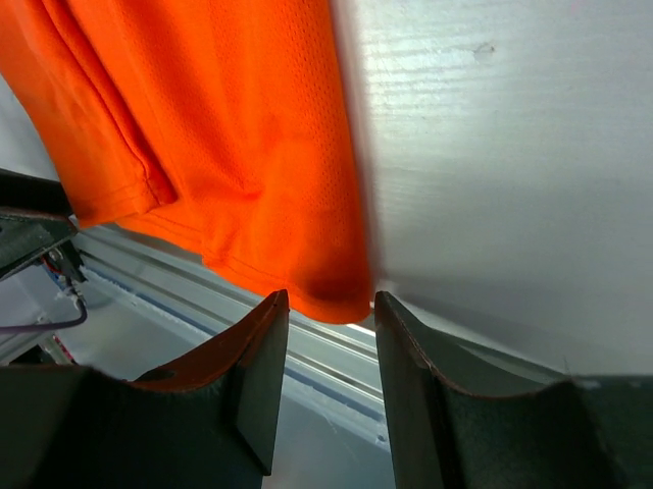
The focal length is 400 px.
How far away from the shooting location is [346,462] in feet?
0.88

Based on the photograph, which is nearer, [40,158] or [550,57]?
[550,57]

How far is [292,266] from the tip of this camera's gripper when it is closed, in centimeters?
2.0

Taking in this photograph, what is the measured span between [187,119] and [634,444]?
15.5 cm

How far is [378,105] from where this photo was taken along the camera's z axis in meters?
0.11

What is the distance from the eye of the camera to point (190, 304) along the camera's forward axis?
0.913 feet

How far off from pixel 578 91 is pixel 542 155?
1.6cm

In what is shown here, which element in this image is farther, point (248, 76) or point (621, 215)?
point (248, 76)

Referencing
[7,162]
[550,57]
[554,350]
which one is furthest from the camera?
[7,162]

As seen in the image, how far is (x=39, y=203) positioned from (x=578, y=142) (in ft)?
1.03

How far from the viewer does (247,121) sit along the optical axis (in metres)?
0.14

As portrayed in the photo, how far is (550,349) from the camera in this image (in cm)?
12.4

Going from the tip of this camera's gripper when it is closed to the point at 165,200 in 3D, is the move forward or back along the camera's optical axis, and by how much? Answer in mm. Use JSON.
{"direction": "forward", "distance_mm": 46}

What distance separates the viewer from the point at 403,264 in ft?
0.46

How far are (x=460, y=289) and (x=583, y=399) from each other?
102 mm

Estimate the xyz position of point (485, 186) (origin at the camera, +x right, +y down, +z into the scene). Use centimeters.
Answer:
(4.0, -1.7, 10.7)

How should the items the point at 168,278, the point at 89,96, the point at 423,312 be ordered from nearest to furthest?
the point at 423,312
the point at 89,96
the point at 168,278

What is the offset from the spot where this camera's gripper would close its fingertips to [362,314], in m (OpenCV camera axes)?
(0.012, 0.007, 0.006)

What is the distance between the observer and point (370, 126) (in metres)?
0.12

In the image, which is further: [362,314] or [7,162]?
[7,162]

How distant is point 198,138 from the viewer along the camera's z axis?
151 millimetres

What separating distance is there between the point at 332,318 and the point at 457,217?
0.07m

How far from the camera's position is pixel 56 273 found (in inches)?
17.01

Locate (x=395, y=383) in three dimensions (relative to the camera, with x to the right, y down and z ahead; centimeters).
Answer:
(1.5, 3.3, 10.0)

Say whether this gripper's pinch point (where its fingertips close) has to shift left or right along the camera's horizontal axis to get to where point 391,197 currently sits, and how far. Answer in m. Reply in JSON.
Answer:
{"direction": "right", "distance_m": 0.019}

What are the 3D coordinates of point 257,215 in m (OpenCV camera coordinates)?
(-0.030, -0.014, 0.158)

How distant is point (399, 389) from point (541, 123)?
6.9cm
